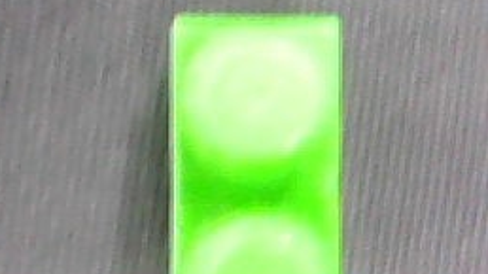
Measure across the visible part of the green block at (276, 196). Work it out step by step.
Physical size ≈ 3.1 cm
Edges: (173, 196), (339, 196)
Apparent size = 339 - 173 = 166 px
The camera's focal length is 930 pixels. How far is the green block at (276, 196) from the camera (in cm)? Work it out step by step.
Distance = focal length × physical size / apparent size = 930 × 3.1 / 166 = 17.4 cm
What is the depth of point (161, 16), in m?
0.208
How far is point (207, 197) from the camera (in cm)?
16.7
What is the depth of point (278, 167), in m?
0.165
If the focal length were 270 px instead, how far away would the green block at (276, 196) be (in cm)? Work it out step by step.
Distance = focal length × physical size / apparent size = 270 × 3.1 / 166 = 5.0 cm
